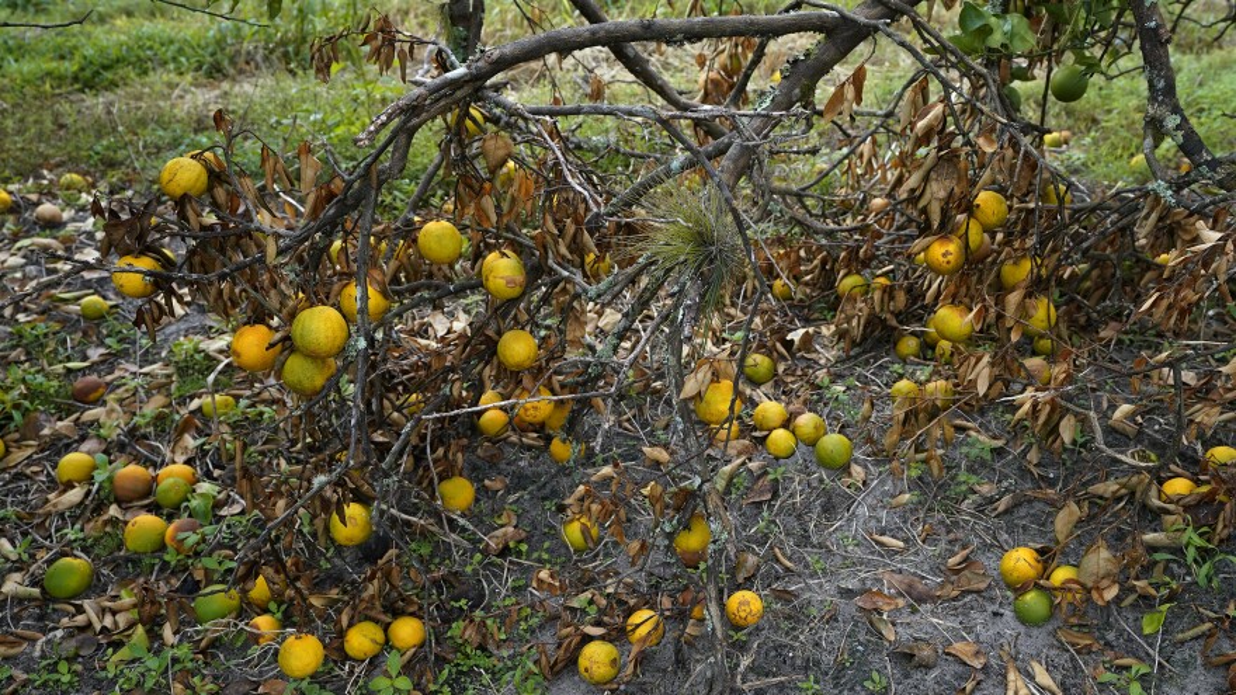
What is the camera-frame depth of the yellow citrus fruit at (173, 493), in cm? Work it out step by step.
Edge pixels: (154, 491), (191, 491)
Real span across the view: about 12.0 cm
Apparent span = 191 - 154 = 37 px
Focal length: about 960 px
Depth = focal length * real span / apparent span = 960 * 12.0 / 37 = 311.4 cm
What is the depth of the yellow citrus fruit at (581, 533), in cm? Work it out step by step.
Edge pixels: (562, 533), (599, 533)
Real span across the view: about 10.8 cm
Apparent span = 599 - 562 = 37 px
Depth = focal length * real span / apparent span = 960 * 10.8 / 37 = 280.2 cm
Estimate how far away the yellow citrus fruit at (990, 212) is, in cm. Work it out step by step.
Edge pixels: (989, 190), (989, 230)
Real span across the view: about 10.9 cm
Apparent span = 230 - 190 = 40 px
Depth = focal length * real span / apparent span = 960 * 10.9 / 40 = 261.6 cm
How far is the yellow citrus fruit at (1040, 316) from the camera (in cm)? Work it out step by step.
Edge pixels: (1040, 296), (1040, 335)
Real span across the view: about 12.1 cm
Apparent span = 335 - 296 = 39 px
Depth = focal length * real span / apparent span = 960 * 12.1 / 39 = 297.8 cm
